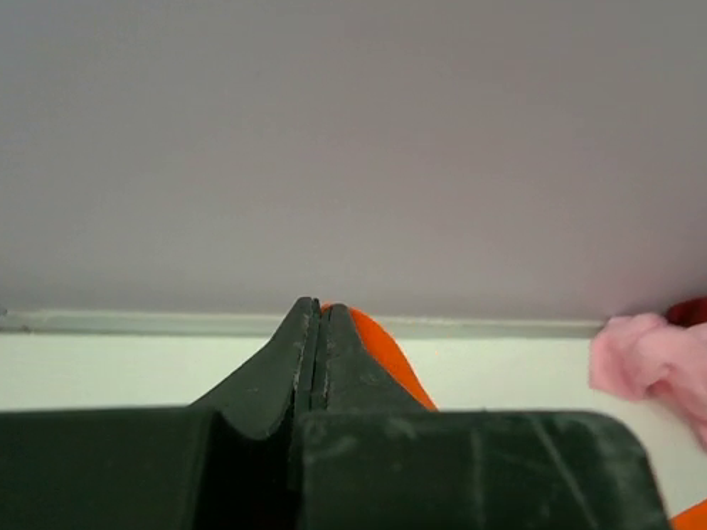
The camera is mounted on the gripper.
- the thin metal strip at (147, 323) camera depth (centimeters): 73.8
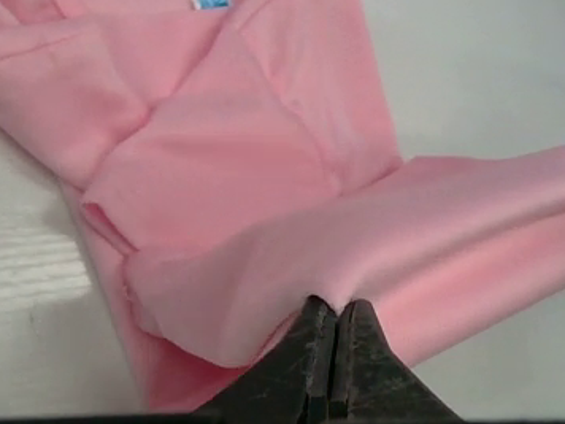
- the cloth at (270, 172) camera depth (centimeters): 31.6
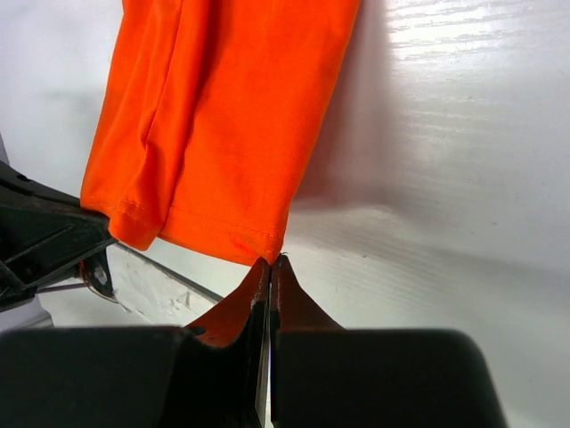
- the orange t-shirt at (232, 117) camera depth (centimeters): 17.8
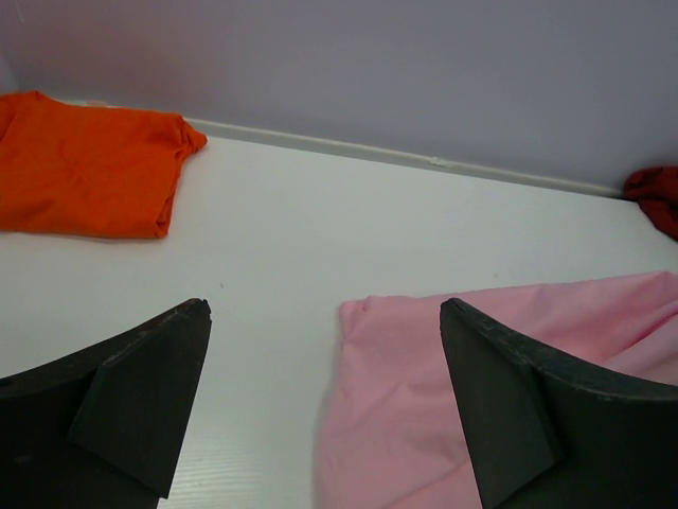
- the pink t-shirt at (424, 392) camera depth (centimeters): 43.6
